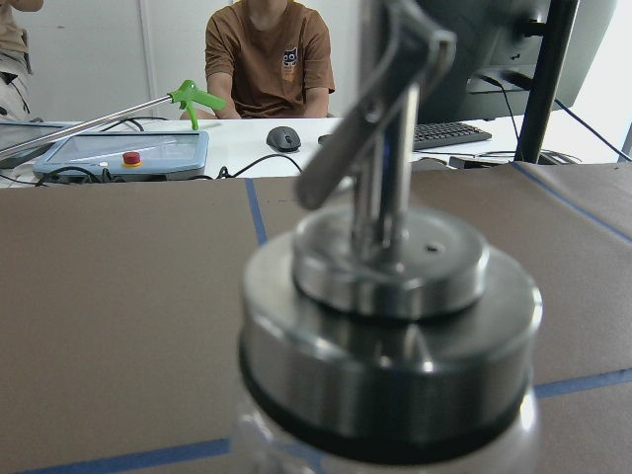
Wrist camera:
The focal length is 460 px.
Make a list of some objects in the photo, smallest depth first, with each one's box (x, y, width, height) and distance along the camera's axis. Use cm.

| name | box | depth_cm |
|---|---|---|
| glass bottle with metal lid | [232, 0, 309, 474] | 14.7 |
| black computer monitor | [417, 0, 200, 123] | 74.9 |
| red push button | [122, 151, 19, 16] | 81.3 |
| black computer mouse | [267, 126, 34, 27] | 103.6 |
| green reacher grabber | [0, 80, 225, 80] | 108.4 |
| black keyboard | [413, 122, 79, 29] | 113.9 |

